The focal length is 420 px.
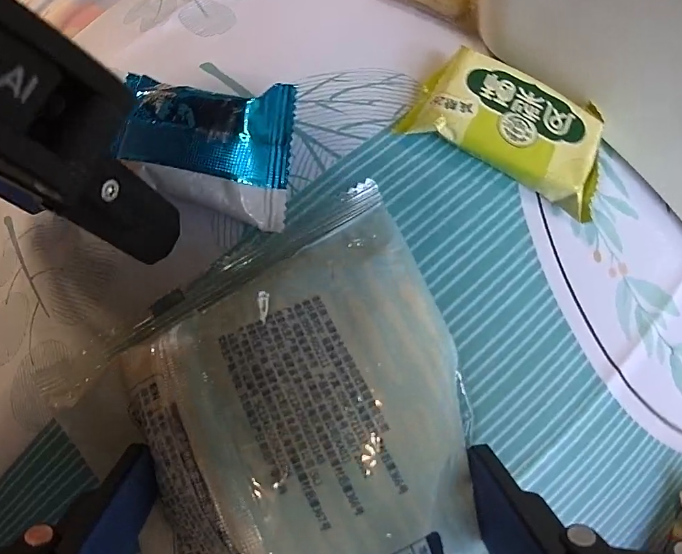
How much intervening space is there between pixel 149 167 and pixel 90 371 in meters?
0.075

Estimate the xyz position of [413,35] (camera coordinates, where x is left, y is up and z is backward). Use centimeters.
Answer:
(-3.3, 10.7, -16.0)

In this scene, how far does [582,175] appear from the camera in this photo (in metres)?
0.122

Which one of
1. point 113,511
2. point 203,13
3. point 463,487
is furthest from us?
point 203,13

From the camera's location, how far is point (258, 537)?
0.297 feet

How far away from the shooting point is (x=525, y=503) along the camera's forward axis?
7.8 centimetres

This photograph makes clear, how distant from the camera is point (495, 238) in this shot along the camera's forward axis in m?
0.133

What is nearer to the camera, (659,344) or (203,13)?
(659,344)

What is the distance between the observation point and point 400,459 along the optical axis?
0.102m

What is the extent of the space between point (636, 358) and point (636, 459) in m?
0.036

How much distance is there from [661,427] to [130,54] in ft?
0.934

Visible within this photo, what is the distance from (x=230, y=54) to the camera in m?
0.164

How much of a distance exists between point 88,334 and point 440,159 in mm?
143

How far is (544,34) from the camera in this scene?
0.415ft

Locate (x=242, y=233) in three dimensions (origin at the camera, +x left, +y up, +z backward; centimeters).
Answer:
(3.3, 1.5, -13.8)

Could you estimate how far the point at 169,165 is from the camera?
0.401 feet
